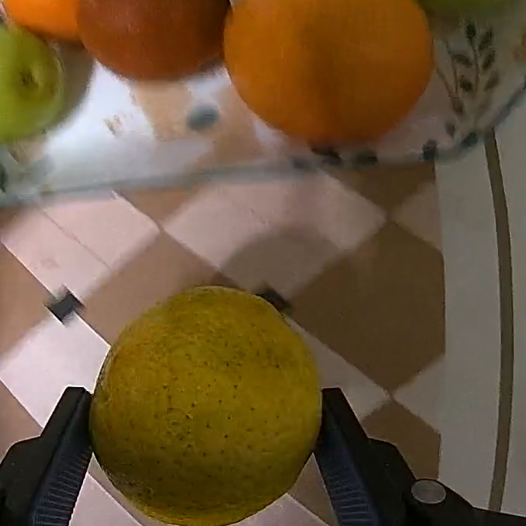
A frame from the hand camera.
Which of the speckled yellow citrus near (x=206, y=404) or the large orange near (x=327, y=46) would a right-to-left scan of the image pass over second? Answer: The speckled yellow citrus
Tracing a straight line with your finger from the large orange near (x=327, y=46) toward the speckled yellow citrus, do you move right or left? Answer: Left
